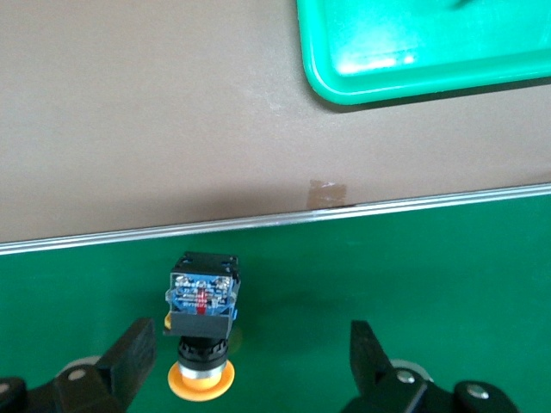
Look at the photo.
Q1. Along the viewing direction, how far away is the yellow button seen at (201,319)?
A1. Approximately 148 mm.

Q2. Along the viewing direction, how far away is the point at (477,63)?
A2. Approximately 235 mm.

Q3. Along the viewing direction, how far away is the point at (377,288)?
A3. Approximately 201 mm.

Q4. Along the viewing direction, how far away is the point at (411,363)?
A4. Approximately 202 mm.

